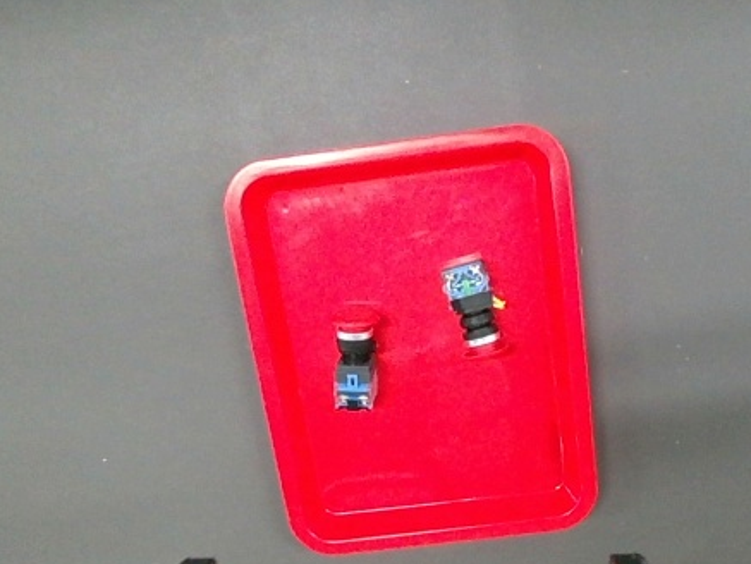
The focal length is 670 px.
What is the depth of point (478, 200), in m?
0.532
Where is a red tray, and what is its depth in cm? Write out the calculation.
Pixel: (475, 444)
Endpoints: (390, 144), (446, 541)
Apparent size = √((446 − 390)² + (541 − 144)²) = 401 px
Physical size ≈ 33.2 cm
Distance = focal length × physical size / apparent size = 670 × 33.2 / 401 = 55.5 cm
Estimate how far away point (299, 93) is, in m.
0.516
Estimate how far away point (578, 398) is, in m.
0.548
